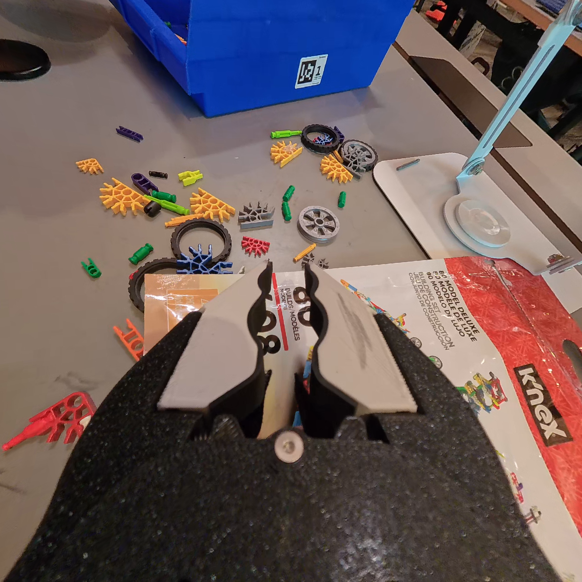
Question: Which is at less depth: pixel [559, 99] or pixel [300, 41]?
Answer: Between pixel [559, 99] and pixel [300, 41], the one more in the foreground is pixel [300, 41].

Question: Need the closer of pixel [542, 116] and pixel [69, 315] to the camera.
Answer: Measured from the camera, the closer of pixel [542, 116] and pixel [69, 315] is pixel [69, 315].

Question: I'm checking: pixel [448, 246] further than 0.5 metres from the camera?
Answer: No.

